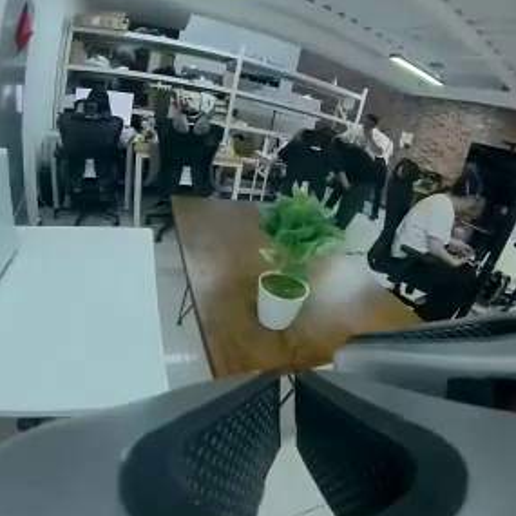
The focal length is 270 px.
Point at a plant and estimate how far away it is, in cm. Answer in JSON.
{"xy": [297, 227], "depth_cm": 51.4}
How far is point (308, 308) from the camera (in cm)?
68.1
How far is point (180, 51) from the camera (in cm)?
290.8
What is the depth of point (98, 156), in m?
1.947
